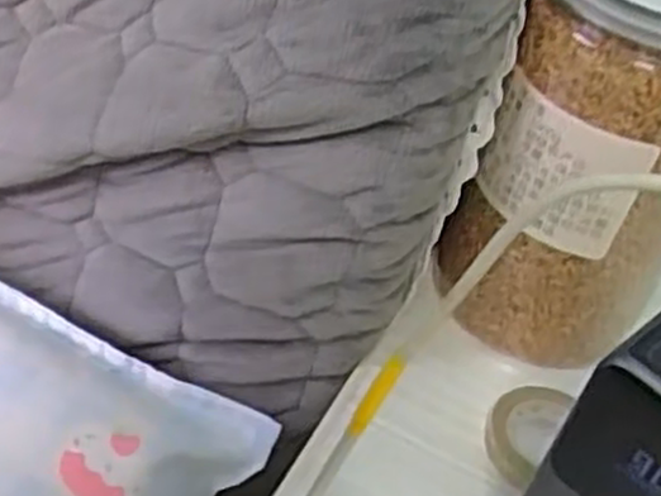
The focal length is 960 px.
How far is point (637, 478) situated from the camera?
29.6cm

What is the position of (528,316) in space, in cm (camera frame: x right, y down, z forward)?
(8.6, 3.0, 43.4)

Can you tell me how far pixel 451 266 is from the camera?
0.456m

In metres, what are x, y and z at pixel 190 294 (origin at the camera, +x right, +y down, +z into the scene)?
(-0.065, 0.021, 0.440)

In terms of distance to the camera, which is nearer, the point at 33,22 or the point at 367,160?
the point at 367,160

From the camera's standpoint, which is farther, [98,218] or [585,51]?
[98,218]

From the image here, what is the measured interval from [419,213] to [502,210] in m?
0.038

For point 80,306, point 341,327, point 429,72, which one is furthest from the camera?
point 80,306

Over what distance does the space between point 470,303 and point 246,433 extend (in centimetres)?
11.9

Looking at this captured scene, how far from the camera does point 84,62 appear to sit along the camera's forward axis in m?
0.402

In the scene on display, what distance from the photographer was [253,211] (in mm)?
409

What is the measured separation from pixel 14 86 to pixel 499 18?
214 mm

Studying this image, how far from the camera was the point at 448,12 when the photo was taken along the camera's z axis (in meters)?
0.344

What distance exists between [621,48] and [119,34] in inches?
7.73

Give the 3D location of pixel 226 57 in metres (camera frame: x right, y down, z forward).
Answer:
(-0.040, -0.073, 0.364)

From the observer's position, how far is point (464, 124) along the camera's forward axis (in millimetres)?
375

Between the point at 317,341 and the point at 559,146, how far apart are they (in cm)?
13.1

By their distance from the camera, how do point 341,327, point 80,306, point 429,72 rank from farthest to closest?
1. point 80,306
2. point 341,327
3. point 429,72

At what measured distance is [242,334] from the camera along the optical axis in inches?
17.03

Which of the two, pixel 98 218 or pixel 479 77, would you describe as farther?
pixel 98 218

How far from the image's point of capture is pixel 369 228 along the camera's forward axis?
1.296 ft

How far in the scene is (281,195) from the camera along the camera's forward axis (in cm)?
39.9

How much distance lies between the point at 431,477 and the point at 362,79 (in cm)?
16.3
